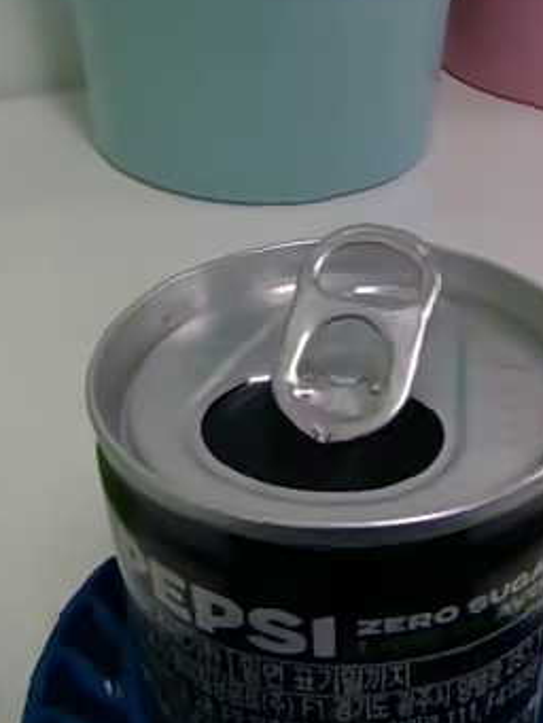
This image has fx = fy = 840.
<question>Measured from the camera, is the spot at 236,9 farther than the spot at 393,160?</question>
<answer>No.</answer>
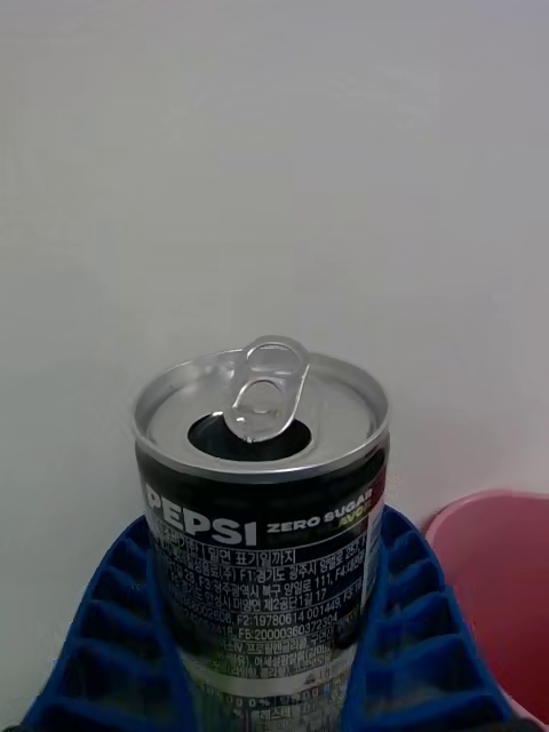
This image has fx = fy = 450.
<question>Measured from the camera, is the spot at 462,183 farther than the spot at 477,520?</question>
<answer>No.</answer>
